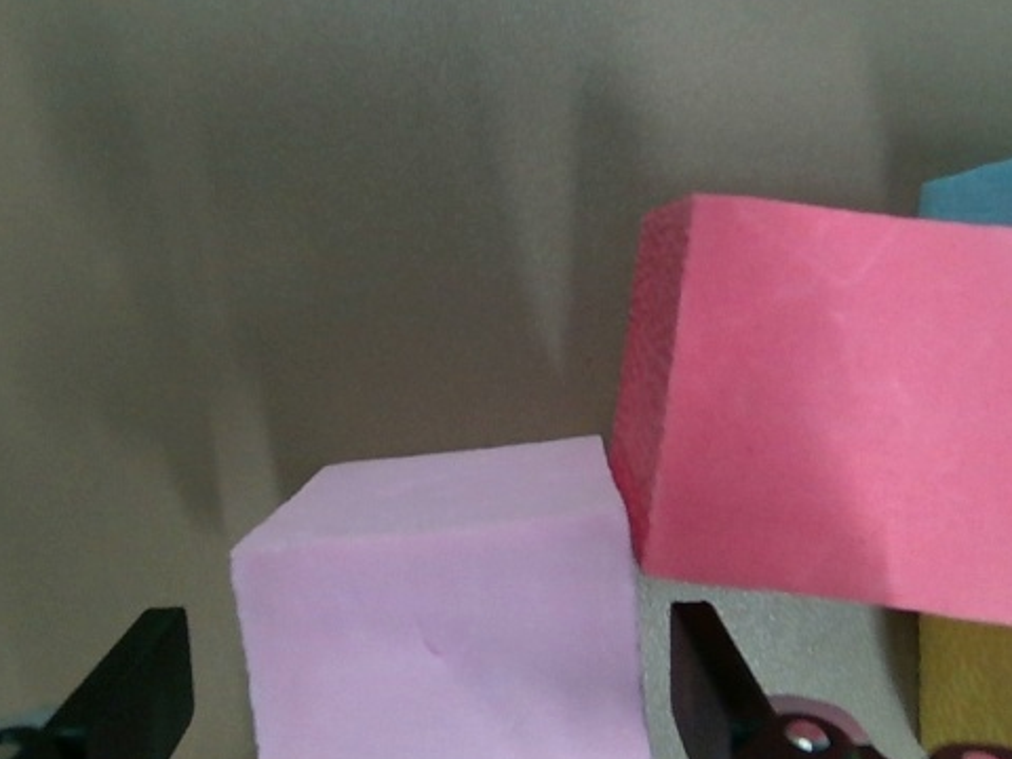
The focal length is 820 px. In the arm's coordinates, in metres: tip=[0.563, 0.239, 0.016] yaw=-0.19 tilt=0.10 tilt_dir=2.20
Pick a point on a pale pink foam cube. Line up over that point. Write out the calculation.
Pale pink foam cube: pixel (435, 604)
Where the gripper would land: (432, 614)
Error right in the picture ~ 0.007 m
Error up in the picture ~ 0.019 m
Picture right, in the arm's axes = (cos(yaw), sin(yaw)) = (cos(-0.19), sin(-0.19)) = (0.982, -0.189)
Picture up, in the arm's axes = (-sin(yaw), cos(yaw)) = (0.189, 0.982)
Move = error right * picture right + error up * picture up = 0.007 * (0.982, -0.189) + 0.019 * (0.189, 0.982) = (0.010, 0.017) m
Target = tip + move = (0.563, 0.239) + (0.010, 0.017) = (0.573, 0.256) m
Distance to move = sqrt(0.010**2 + 0.017**2) = 0.01972 m
Already lined up (within 0.02 m)? 0.01972 < 0.02, so yes
